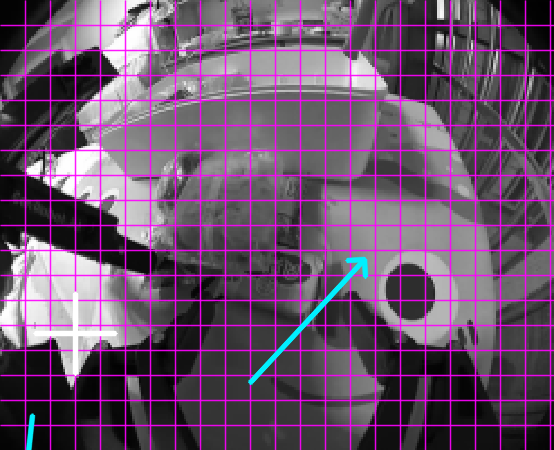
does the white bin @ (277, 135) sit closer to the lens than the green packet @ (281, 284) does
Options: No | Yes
No
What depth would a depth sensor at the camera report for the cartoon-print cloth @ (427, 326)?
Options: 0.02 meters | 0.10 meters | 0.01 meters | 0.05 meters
0.10 meters
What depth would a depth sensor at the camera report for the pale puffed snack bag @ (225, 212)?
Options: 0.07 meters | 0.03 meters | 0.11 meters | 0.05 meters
0.11 meters
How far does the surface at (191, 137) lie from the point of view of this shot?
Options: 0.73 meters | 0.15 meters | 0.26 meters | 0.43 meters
0.15 meters
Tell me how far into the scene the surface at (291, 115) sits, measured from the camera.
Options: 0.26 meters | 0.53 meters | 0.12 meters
0.12 meters
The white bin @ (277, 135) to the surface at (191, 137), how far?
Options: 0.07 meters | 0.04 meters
0.07 meters
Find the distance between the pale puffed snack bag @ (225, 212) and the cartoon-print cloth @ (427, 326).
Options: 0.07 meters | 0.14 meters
0.14 meters
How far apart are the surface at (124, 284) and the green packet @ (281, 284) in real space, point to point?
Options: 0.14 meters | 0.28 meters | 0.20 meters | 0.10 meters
0.14 meters
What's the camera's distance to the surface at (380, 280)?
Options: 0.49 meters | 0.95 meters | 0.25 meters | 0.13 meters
0.13 meters
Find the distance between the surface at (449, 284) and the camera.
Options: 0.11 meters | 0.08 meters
0.11 meters
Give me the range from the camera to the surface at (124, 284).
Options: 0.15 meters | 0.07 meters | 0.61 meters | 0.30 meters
0.15 meters
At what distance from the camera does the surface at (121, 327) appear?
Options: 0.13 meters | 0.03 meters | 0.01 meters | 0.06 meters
0.13 meters
